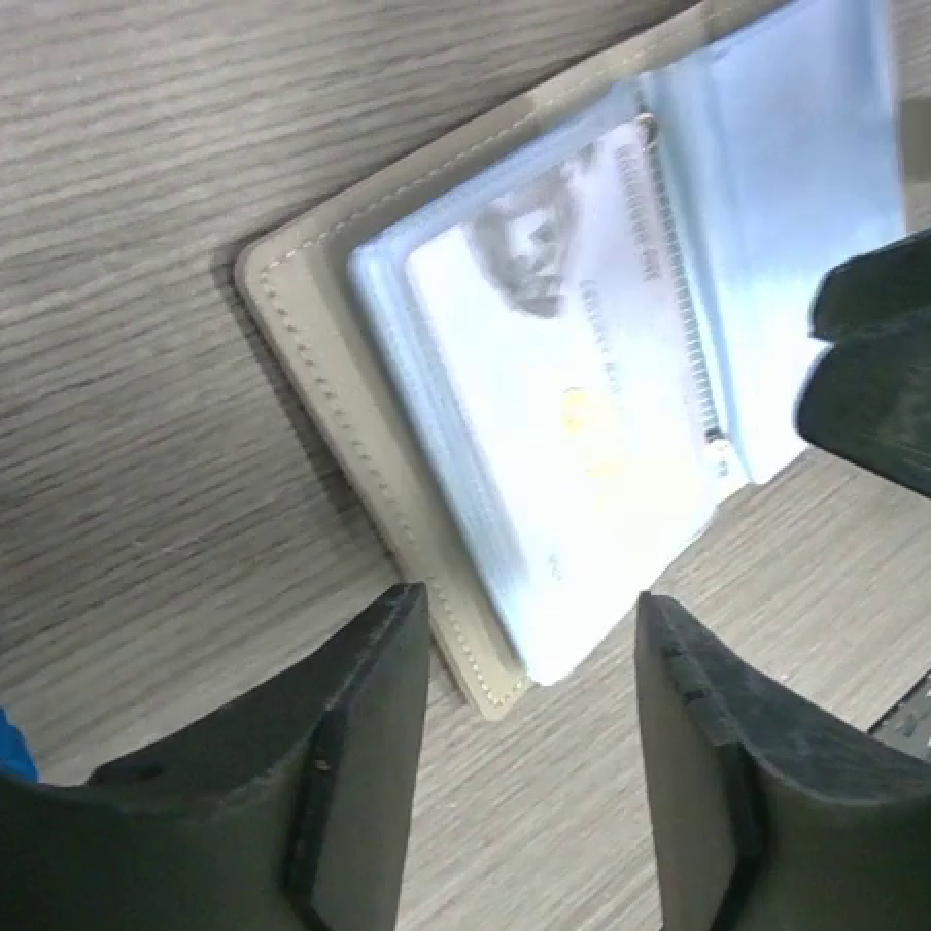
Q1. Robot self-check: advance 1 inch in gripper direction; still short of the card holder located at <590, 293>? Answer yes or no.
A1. yes

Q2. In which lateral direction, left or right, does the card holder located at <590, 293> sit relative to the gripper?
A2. right

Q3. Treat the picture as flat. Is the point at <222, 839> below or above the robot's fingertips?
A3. below

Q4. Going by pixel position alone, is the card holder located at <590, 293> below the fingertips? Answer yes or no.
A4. no

